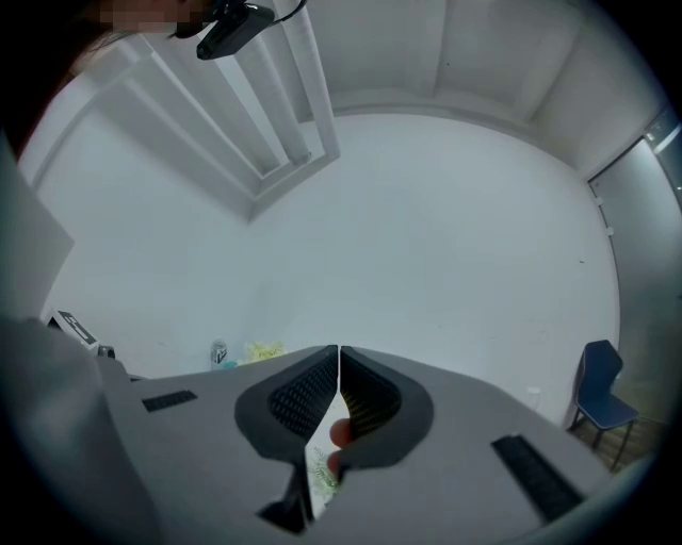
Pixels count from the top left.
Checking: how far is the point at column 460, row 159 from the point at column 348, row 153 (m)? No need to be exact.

~0.70 metres

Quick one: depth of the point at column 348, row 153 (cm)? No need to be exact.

~86 centimetres

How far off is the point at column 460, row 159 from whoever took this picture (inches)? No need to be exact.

~29 inches

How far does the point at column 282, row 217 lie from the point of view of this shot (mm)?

~830 millimetres

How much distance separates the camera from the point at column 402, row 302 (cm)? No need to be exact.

~65 centimetres

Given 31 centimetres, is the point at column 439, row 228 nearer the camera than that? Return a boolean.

false

